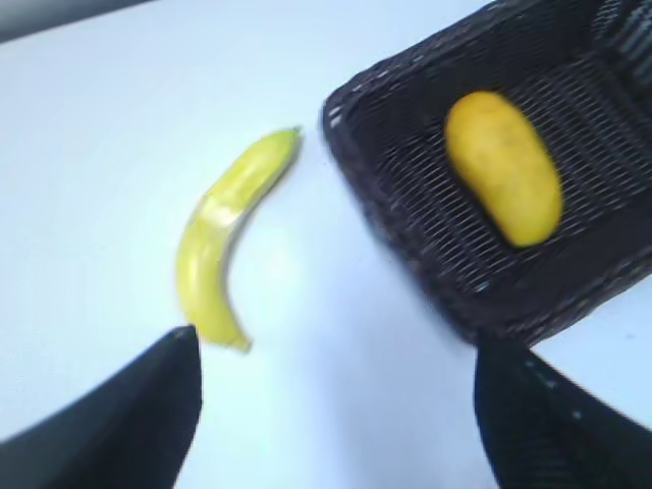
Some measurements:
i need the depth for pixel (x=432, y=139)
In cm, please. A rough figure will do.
It's roughly 42 cm from the lens.
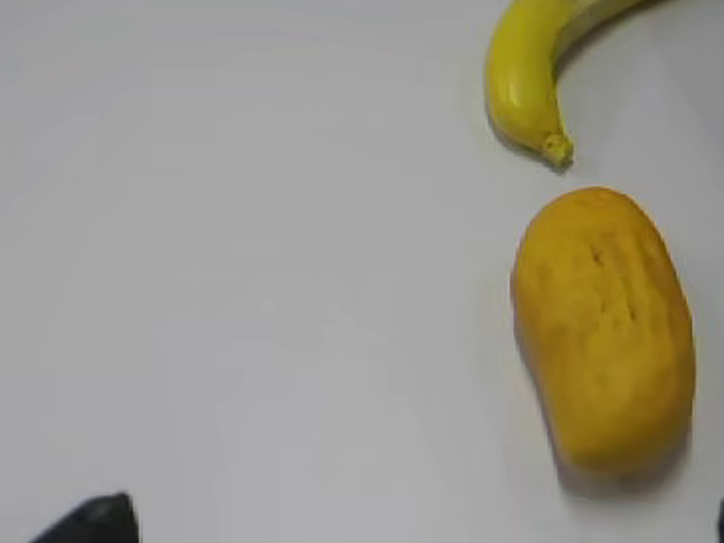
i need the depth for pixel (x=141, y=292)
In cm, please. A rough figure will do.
It's roughly 44 cm from the lens.
